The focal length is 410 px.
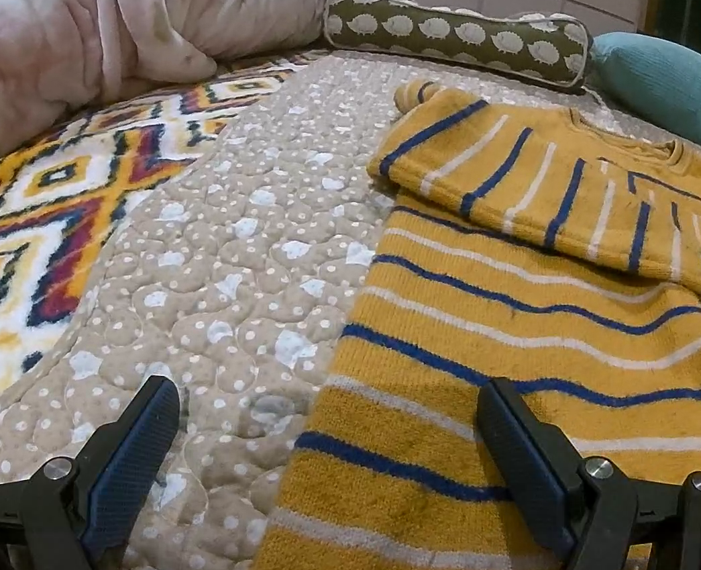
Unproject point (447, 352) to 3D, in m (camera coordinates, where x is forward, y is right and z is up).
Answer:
(0.127, 0.031, -0.021)

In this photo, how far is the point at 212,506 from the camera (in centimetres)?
8.2

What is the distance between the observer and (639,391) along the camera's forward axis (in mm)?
114

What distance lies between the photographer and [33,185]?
0.697ft

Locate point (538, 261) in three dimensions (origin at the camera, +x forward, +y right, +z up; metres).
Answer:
(0.171, 0.084, 0.010)

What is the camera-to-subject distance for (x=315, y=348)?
0.430 ft

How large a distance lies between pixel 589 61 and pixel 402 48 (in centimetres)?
27.9

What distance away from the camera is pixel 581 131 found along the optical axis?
30.9 cm

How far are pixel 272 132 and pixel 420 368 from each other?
20.9cm

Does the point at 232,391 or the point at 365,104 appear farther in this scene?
the point at 365,104

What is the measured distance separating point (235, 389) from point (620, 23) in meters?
2.370

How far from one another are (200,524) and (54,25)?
0.383m

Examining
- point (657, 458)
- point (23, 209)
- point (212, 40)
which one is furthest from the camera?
point (212, 40)

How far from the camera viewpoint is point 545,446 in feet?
0.258

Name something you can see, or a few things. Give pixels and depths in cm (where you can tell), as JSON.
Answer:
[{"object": "pink floral duvet", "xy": [18, 40], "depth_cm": 20.3}, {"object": "beige dotted quilt", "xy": [226, 262], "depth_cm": 16.0}, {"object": "olive bolster", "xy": [454, 37], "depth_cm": 48.7}, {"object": "teal cushion", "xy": [695, 101]}]

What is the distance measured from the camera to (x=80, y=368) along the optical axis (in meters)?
0.108

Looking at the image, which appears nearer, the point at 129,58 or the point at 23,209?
the point at 23,209

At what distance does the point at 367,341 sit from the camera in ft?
0.413
